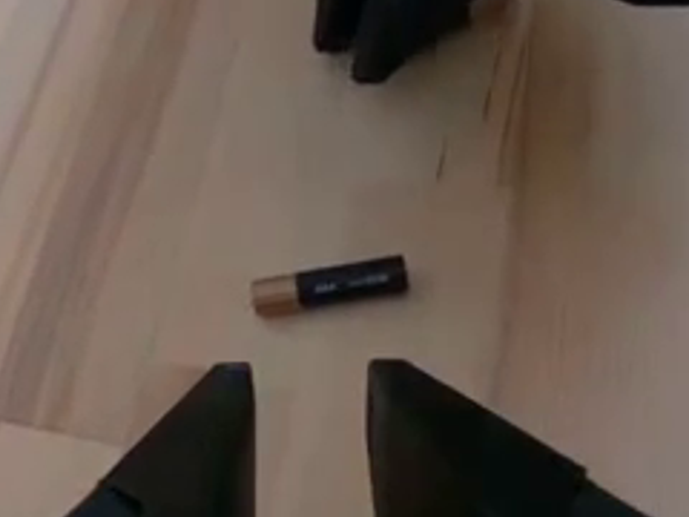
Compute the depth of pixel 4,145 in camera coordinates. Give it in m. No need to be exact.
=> Its depth is about 0.30 metres.
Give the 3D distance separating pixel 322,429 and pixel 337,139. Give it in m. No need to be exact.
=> That's roughly 0.09 metres.
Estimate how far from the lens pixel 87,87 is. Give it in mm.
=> Close to 310 millimetres.
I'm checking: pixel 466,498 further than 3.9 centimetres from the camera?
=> yes
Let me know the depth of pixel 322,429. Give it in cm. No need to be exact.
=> It's 25 centimetres away.
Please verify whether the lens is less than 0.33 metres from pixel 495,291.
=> yes
